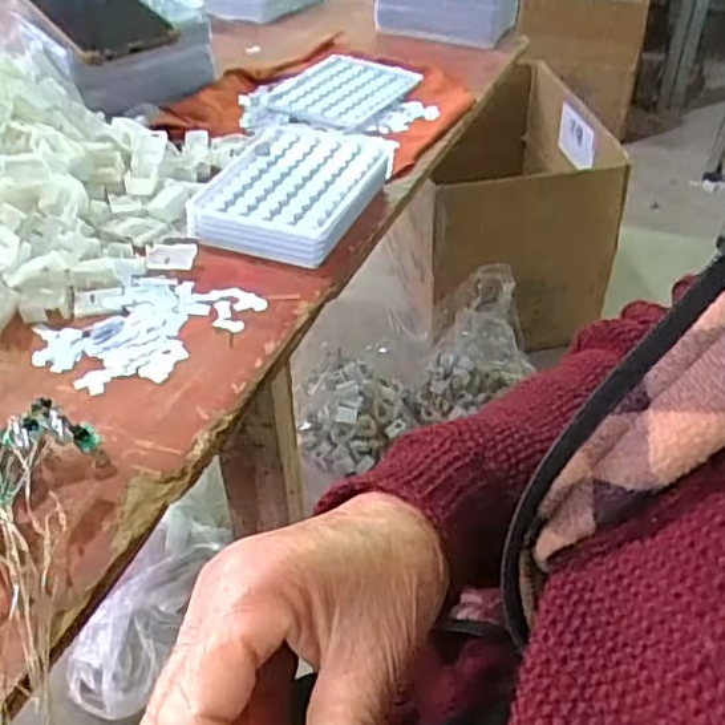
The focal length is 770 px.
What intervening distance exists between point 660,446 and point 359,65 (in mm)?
617

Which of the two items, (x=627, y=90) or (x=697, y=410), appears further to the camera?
(x=627, y=90)

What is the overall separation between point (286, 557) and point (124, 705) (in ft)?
2.237

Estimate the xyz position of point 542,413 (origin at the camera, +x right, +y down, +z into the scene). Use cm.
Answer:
(7.4, 2.1, 31.9)

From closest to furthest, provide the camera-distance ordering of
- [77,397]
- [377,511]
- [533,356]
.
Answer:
1. [377,511]
2. [77,397]
3. [533,356]

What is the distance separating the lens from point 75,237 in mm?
468

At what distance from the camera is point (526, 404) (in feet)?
1.077

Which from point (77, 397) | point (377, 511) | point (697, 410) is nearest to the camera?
point (697, 410)

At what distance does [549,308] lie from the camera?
3.923 feet

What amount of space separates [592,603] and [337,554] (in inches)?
3.06

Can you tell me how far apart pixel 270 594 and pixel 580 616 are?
89 mm

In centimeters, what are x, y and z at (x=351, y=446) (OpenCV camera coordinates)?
(-1.4, 10.8, 98.9)

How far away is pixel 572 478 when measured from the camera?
0.724 feet

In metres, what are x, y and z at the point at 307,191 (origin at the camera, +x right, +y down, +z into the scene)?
(-0.036, -0.111, 0.504)

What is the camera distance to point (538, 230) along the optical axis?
110.7 cm

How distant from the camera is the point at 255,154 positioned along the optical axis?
1.782 ft

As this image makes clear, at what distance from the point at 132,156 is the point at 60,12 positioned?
322 mm

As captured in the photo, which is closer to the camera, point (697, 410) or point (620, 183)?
point (697, 410)

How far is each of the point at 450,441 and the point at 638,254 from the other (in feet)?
4.651

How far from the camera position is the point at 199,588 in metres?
0.246

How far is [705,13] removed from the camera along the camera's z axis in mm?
1850

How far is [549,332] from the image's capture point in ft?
3.995

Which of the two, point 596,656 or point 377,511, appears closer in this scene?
point 596,656
